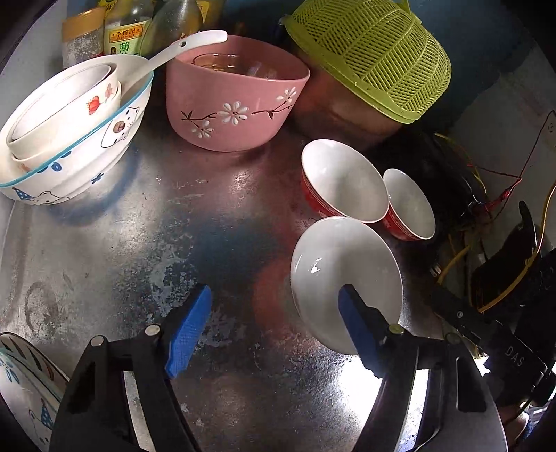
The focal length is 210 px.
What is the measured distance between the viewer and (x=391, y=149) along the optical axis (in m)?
0.328

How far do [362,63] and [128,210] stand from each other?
0.889ft

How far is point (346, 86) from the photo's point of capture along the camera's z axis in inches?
7.16

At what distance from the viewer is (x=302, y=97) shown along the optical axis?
230 mm

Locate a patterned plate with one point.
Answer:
[21, 382]

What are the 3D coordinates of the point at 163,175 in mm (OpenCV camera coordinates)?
(-117, -58, 193)

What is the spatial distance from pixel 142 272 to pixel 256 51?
11.02 inches

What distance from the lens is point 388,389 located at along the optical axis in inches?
1.81

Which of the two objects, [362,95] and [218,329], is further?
[362,95]

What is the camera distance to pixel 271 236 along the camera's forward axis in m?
0.205

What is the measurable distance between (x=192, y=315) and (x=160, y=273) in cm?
9.1

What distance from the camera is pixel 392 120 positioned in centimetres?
22.0

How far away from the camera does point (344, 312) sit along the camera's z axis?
0.104 m

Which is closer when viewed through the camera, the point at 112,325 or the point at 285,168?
the point at 112,325

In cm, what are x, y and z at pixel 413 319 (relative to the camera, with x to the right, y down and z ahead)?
(17.8, 11.5, 22.2)

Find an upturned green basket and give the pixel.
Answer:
[375, 52]

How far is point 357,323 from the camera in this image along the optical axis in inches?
3.46

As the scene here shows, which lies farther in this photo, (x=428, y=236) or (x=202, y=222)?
(x=428, y=236)

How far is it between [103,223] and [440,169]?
0.441m

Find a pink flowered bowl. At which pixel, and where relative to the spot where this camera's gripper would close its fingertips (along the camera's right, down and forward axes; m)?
(236, 104), offset (-0.034, -0.142, 0.025)
